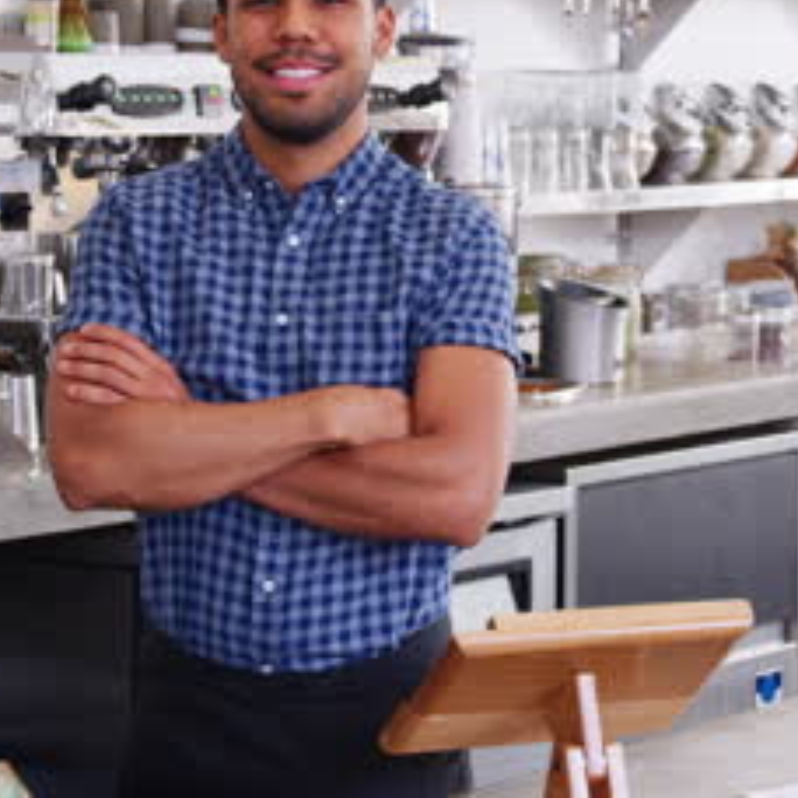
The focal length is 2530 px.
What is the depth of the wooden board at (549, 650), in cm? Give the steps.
Edges: (382, 745), (753, 613)
True size ≈ 31.1 cm
Size in the image = √((753 − 382)² + (745 − 613)²) = 394 px
Distance from the camera = focal length × true size / size in the image = 2530 × 31.1 / 394 = 199.7 cm
